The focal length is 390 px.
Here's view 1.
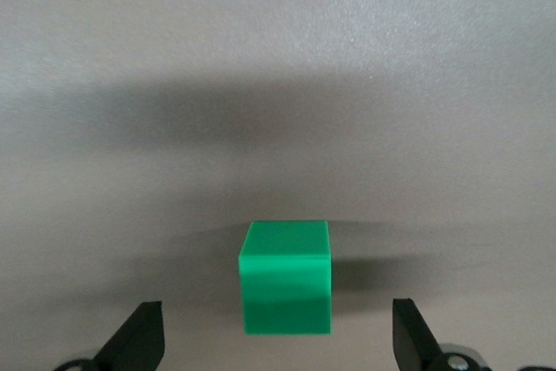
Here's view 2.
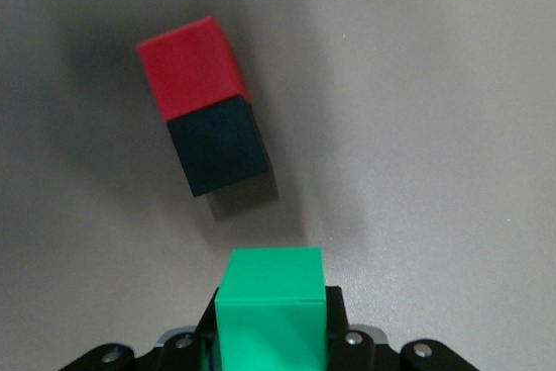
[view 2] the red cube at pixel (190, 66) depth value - 6 inches
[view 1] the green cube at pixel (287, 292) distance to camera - 6 inches
